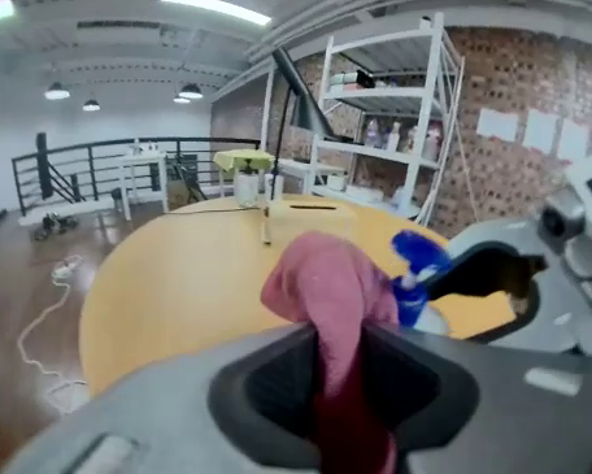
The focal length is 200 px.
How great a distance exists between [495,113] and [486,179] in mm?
519

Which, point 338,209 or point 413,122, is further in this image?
point 413,122

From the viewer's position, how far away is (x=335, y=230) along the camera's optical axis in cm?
48.1

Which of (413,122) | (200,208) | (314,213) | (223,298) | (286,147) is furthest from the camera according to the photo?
(286,147)

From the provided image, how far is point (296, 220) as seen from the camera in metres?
0.463

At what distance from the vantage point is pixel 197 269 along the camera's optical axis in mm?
375

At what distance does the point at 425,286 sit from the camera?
126 mm

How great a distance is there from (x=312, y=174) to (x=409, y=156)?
92.5cm

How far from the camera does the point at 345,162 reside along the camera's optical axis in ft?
6.851

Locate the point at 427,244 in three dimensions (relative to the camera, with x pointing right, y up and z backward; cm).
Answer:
(7.4, -0.5, -9.5)

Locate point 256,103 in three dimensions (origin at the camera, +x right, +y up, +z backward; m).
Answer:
(-0.890, 2.683, -3.504)

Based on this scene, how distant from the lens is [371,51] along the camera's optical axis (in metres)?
1.074

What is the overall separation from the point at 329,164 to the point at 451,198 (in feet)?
4.840

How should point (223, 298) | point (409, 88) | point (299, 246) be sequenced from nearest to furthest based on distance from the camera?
point (299, 246), point (223, 298), point (409, 88)

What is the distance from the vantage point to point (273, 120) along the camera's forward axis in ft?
10.280

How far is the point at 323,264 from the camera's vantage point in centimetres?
10.5

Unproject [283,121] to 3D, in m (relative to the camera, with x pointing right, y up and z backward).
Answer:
(-0.045, 0.335, -0.520)

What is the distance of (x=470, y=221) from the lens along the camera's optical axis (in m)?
1.160

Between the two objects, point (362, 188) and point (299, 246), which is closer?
point (299, 246)

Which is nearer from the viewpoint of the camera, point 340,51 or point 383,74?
point 340,51

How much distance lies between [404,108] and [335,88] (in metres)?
0.593

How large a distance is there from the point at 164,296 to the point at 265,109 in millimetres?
3635

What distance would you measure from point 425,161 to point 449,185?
0.483m
